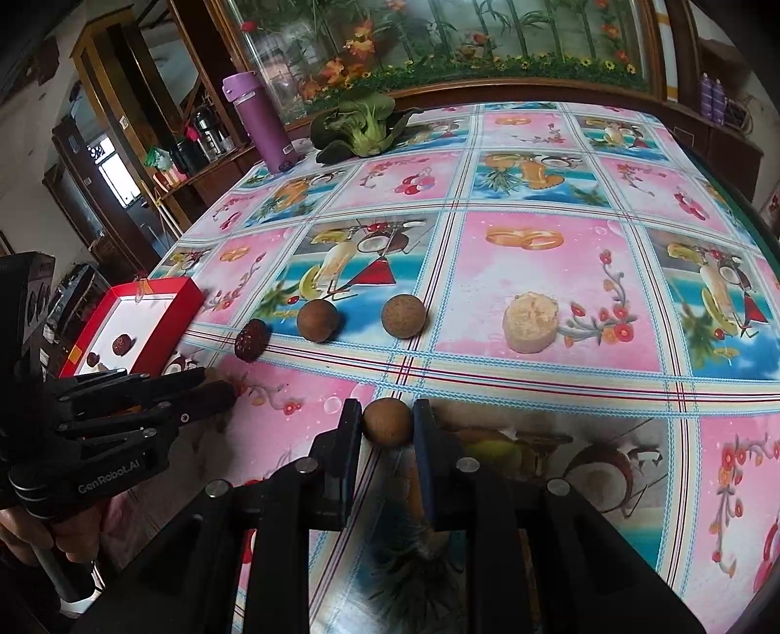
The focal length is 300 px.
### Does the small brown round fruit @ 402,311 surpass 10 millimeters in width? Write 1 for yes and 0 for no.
1

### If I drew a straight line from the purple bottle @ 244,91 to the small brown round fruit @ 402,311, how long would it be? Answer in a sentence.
They're about 505 millimeters apart.

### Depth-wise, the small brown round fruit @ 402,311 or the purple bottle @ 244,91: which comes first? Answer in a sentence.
The small brown round fruit sits closer.

